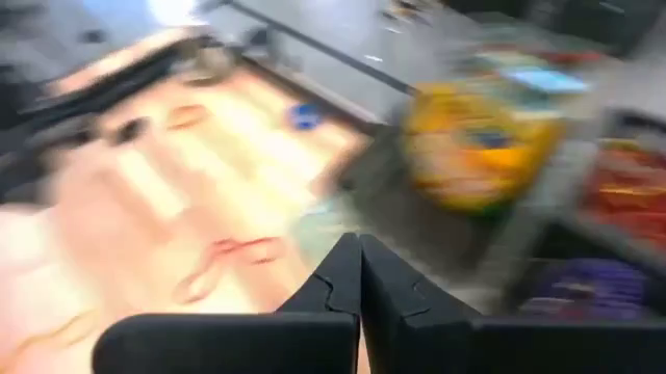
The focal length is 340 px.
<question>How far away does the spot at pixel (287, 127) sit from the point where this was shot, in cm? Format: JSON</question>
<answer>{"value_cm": 54.6}</answer>
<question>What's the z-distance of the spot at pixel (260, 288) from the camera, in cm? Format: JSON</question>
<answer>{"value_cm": 39.1}</answer>
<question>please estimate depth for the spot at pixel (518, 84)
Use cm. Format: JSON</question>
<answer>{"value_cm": 18.6}</answer>
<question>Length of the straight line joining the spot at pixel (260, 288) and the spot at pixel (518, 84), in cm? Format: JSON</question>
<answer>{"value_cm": 32.7}</answer>
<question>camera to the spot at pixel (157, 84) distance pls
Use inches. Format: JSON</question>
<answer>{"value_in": 25.5}</answer>
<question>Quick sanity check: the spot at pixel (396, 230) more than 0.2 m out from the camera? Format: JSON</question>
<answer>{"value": true}</answer>
